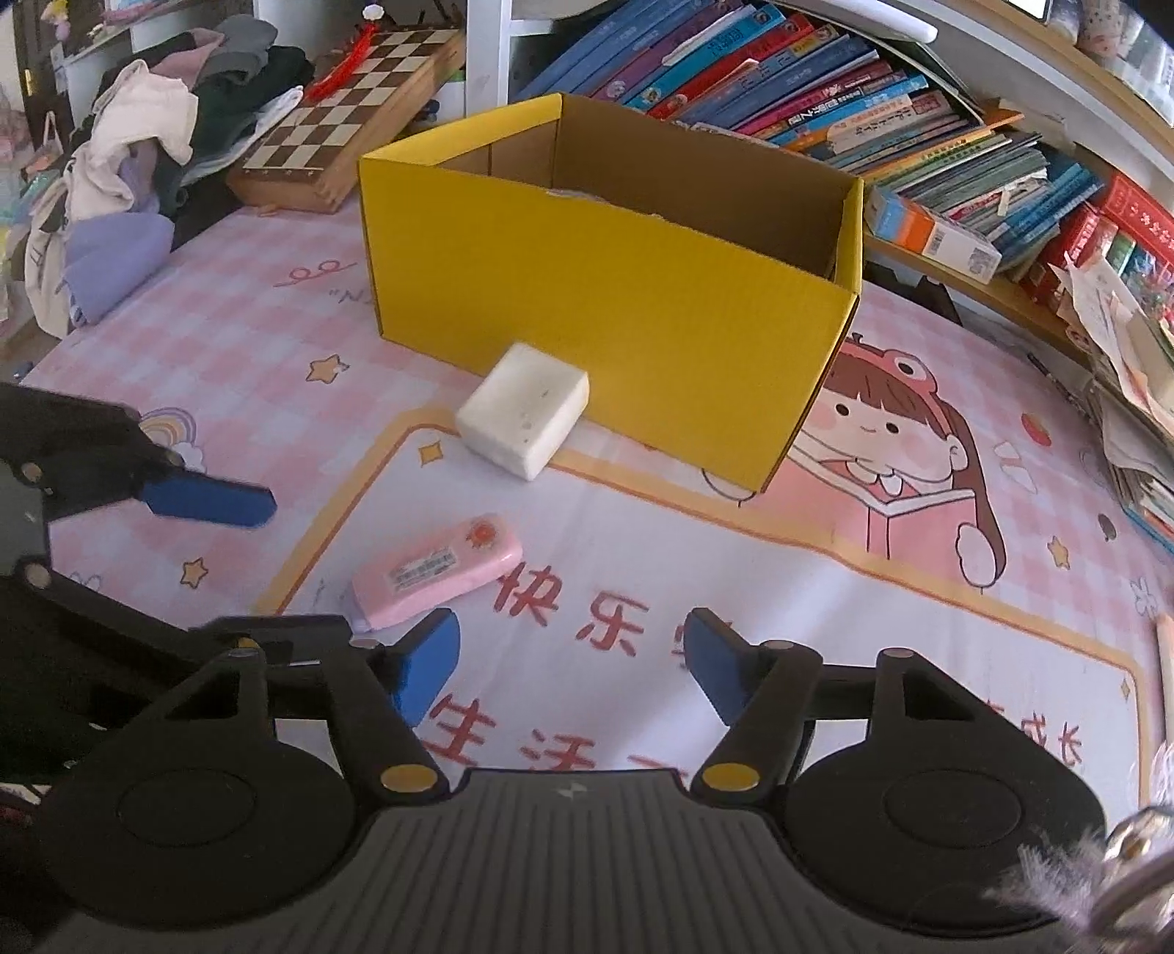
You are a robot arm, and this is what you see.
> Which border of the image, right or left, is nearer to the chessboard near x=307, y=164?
left
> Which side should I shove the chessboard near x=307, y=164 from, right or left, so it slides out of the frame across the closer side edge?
right
